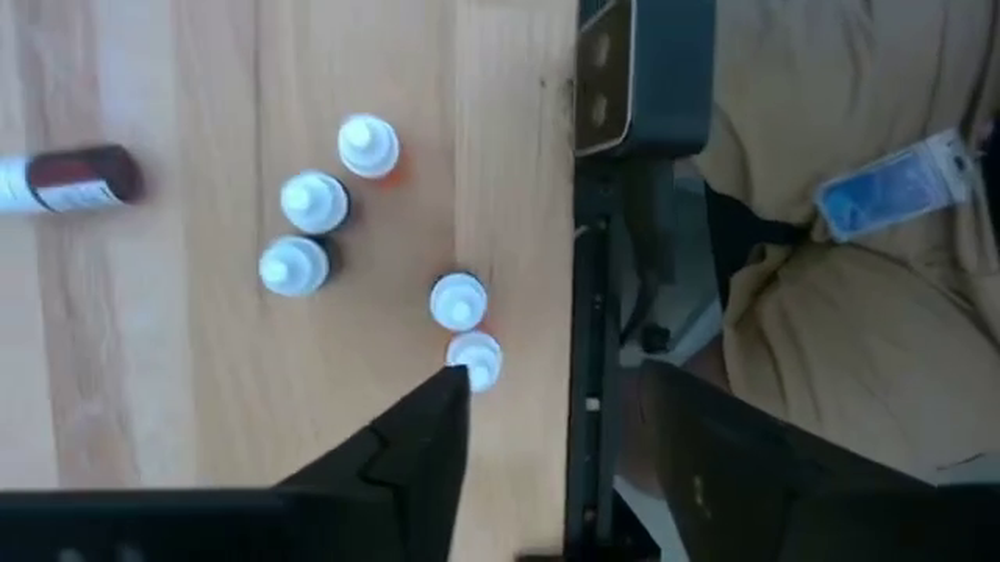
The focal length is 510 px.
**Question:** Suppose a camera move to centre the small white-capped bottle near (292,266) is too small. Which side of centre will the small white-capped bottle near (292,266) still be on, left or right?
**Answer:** Left

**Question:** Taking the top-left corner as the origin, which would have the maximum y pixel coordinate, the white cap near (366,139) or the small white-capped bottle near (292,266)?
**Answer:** The small white-capped bottle

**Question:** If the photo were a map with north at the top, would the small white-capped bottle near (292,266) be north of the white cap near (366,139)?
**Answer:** No

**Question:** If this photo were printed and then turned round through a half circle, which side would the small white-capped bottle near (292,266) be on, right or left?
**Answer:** Right

